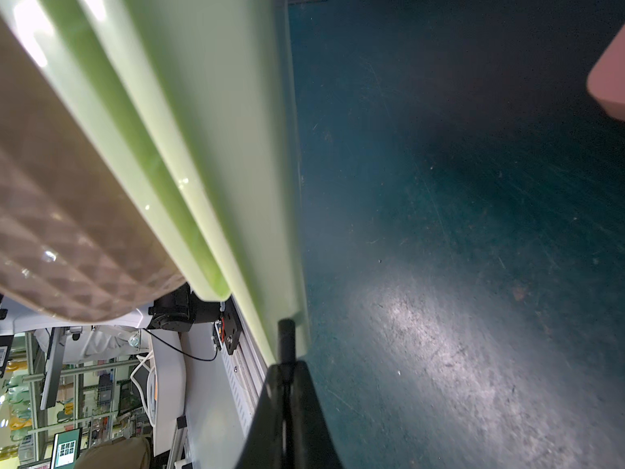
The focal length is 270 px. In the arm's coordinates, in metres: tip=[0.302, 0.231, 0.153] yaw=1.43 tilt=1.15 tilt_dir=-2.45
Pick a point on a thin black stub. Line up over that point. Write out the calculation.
Thin black stub: pixel (286, 338)
Going straight down, the gripper lands at: (483, 343)
Offset right in the image ~ 0.005 m, ignoring height (the point only appears left of the landing spot because of the viewpoint)
Offset up in the image ~ 0.016 m
Image right, in the arm's axes = (cos(yaw), sin(yaw)) = (cos(1.43), sin(1.43)) = (0.140, 0.990)
Image up, in the arm's axes = (-sin(yaw), cos(yaw)) = (-0.990, 0.140)
Move = offset right * image right + offset up * image up = 0.005 * (0.140, 0.990) + 0.016 * (-0.990, 0.140) = (-0.015, 0.007) m
Goal = tip + move = (0.302, 0.231) + (-0.015, 0.007) = (0.287, 0.238) m
Distance to move = sqrt((-0.015)**2 + 0.007**2) = 0.017 m
Already lined up (within 0.02 m)? 0.017 < 0.02, so yes
